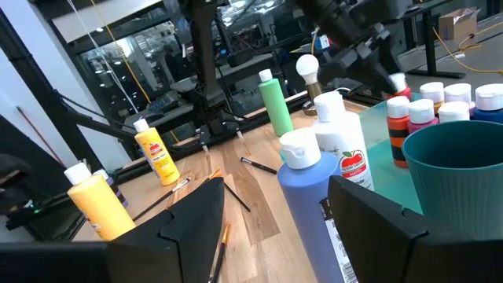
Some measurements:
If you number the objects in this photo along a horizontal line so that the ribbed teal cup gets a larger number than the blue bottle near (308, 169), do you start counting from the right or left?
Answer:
left
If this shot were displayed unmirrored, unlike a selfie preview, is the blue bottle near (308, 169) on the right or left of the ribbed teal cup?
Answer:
left
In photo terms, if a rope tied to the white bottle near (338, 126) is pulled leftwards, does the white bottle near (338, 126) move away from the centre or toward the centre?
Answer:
toward the centre
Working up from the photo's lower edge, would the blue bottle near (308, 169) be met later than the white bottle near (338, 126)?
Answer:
no
